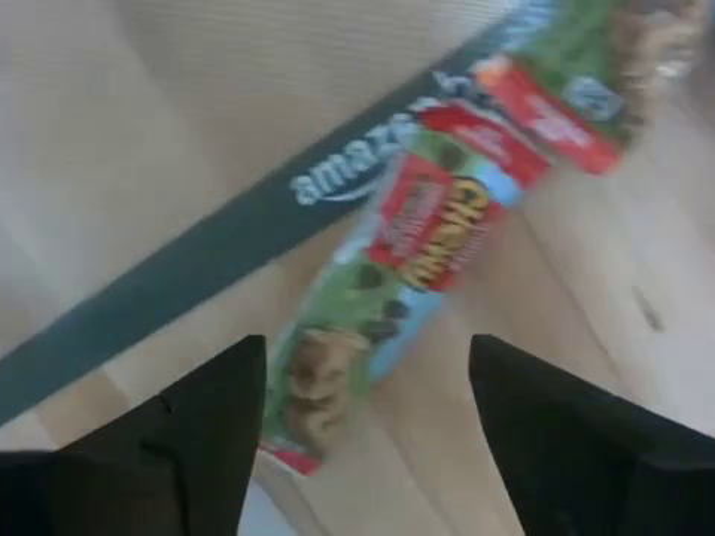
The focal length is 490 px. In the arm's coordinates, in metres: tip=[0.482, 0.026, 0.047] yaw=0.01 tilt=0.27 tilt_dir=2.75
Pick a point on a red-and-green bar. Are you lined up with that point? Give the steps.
Red-and-green bar: at (419, 244)
Spot straight below the gripper: (387, 309)
Error right in the picture ≈ 0.008 m
Error up in the picture ≈ 0.019 m
Picture right, in the arm's axes = (cos(yaw), sin(yaw)) = (cos(0.01), sin(0.01)) = (1.000, 0.010)
Picture up, in the arm's axes = (-sin(yaw), cos(yaw)) = (-0.010, 1.000)
Move = error right * picture right + error up * picture up = 0.008 * (1.000, 0.010) + 0.019 * (-0.010, 1.000) = (0.008, 0.019) m
Target = tip + move = (0.482, 0.026) + (0.008, 0.019) = (0.490, 0.045) m
Length of the move = sqrt(0.008^2 + 0.019^2) = 0.021 m
Lined up (within 0.02 m)? 0.021 >= 0.02, so no
